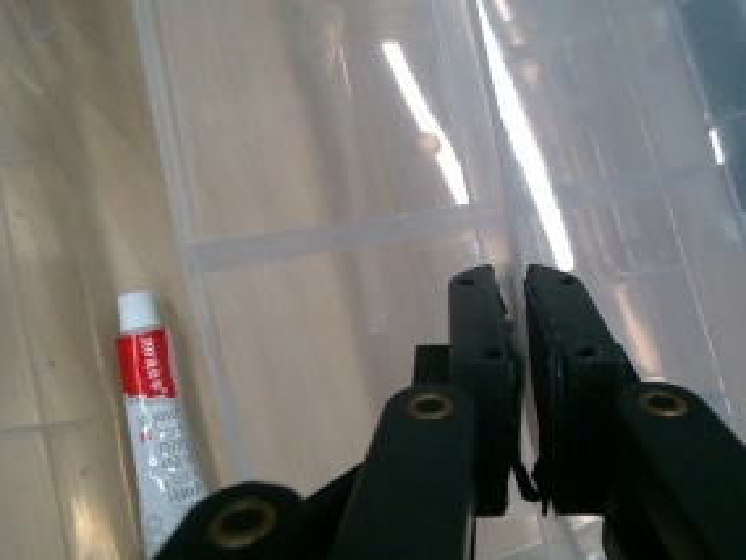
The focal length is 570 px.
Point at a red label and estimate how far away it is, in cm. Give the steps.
Pixel: (142, 346)
Opposite edges: (141, 334), (149, 396)
Size in pixels = √((149 - 141)² + (396 - 334)²) = 63 px
Real size ≈ 2.6 cm
Depth = focal length · real size / size in pixels = 570 · 2.6 / 63 = 23.5 cm
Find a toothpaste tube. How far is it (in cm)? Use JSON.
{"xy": [168, 480], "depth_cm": 23.5}
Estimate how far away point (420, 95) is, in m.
0.319
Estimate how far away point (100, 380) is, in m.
0.247
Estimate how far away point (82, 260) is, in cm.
25.4
